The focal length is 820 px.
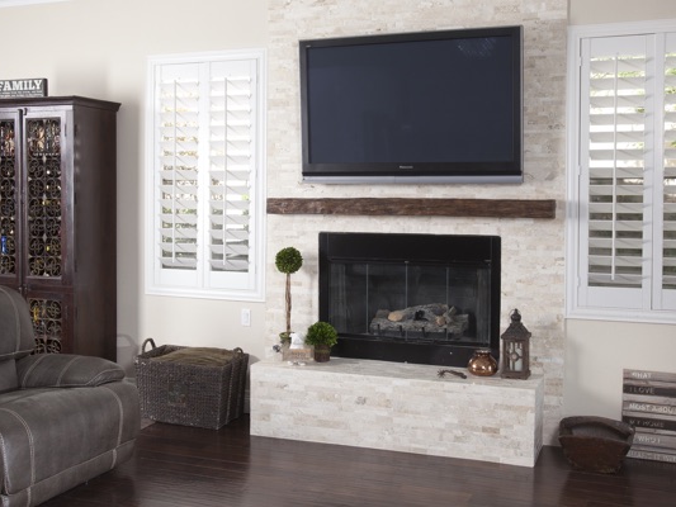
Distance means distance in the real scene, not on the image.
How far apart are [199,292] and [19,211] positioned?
1343 mm

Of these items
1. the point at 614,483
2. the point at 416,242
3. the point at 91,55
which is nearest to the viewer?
the point at 614,483

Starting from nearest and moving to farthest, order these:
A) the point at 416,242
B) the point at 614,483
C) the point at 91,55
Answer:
the point at 614,483
the point at 416,242
the point at 91,55

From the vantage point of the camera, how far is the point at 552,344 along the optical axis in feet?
15.7

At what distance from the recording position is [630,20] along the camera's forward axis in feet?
15.0

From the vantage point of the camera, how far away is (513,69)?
458cm

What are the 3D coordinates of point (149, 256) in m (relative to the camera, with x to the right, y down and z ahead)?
(-1.34, 0.02, 5.82)

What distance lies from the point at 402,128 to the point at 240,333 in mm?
1827

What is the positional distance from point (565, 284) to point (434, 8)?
1850mm

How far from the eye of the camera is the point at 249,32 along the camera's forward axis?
5482 millimetres

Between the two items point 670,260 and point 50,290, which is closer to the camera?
point 670,260

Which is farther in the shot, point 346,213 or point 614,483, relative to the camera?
point 346,213

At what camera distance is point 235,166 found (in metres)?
5.53

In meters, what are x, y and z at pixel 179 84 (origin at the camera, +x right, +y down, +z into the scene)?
(-1.10, -1.17, 5.68)

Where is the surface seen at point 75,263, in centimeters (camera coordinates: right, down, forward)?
(-175, 6, 551)

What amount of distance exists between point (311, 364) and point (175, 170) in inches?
67.4

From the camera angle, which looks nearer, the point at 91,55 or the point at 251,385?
the point at 251,385

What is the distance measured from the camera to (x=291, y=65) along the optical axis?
532cm

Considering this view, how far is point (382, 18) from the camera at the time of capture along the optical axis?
16.8 ft

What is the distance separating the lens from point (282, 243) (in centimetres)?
540

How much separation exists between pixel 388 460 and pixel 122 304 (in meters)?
2.45

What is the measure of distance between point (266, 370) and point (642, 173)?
8.16ft

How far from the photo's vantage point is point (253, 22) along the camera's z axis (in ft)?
17.9
